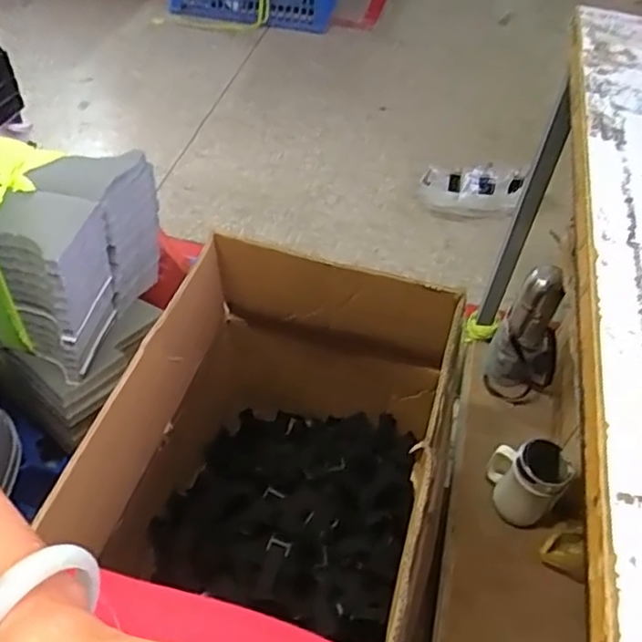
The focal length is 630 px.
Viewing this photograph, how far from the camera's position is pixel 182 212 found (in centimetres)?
162.6

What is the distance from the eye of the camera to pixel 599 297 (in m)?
0.453

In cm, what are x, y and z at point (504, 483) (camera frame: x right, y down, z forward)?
(27.0, 23.9, 92.8)

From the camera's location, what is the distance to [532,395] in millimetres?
1088

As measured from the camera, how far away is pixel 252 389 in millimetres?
1094

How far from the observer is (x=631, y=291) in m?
0.459

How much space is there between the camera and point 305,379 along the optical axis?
1.039 metres

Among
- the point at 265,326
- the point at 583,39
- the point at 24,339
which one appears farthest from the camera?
the point at 265,326

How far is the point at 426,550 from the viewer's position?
76.4 cm

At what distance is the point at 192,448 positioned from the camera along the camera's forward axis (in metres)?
1.049

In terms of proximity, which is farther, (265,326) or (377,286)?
(265,326)

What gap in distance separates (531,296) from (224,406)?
1.736 ft

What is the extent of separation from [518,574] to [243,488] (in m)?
0.415

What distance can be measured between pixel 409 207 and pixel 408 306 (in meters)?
0.877

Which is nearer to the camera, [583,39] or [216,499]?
[583,39]

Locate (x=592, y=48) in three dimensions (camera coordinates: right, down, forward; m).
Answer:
(0.313, -0.314, 0.727)

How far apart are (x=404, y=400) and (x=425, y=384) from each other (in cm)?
6.4

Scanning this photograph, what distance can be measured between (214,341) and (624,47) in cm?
69.5

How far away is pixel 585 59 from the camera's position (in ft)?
2.299

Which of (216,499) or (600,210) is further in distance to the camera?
(216,499)

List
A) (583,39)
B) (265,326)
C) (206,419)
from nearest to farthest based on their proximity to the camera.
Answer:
(583,39) → (265,326) → (206,419)

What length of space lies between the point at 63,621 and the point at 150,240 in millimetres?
761

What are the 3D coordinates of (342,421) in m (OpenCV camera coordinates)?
(0.037, 0.175, 1.097)
